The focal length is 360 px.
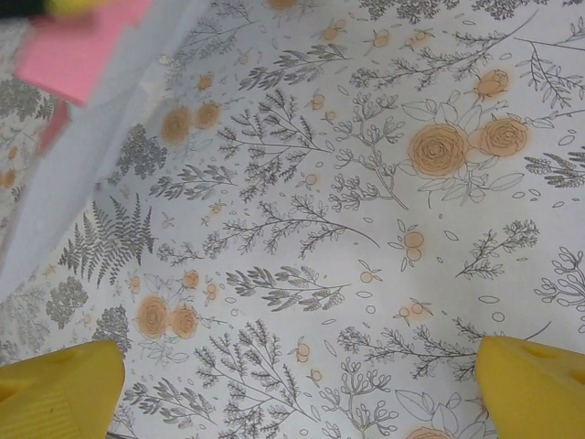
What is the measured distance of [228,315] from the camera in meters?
0.304

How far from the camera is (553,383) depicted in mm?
67

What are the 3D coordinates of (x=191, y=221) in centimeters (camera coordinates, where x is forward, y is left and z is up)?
(34.0, 9.9, -0.2)

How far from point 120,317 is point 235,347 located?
5.70 inches

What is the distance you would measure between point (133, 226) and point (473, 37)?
350mm

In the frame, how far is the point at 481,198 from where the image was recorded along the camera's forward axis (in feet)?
0.763

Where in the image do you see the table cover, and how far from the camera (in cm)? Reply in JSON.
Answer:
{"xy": [320, 229], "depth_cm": 28.0}

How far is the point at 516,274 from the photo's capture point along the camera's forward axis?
0.216 meters

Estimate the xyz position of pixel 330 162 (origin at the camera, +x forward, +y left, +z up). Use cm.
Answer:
(28.6, -2.8, 4.5)

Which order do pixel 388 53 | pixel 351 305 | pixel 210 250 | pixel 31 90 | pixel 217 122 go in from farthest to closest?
pixel 31 90, pixel 217 122, pixel 210 250, pixel 388 53, pixel 351 305

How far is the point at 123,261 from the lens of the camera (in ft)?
1.223

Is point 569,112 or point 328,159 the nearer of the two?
point 569,112

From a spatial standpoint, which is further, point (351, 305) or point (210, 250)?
point (210, 250)

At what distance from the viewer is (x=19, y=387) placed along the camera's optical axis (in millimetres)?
70

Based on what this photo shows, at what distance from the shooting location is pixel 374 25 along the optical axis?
289 millimetres

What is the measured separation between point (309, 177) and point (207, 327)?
15.7cm

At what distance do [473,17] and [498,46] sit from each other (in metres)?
0.030

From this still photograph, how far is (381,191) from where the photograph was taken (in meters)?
0.263
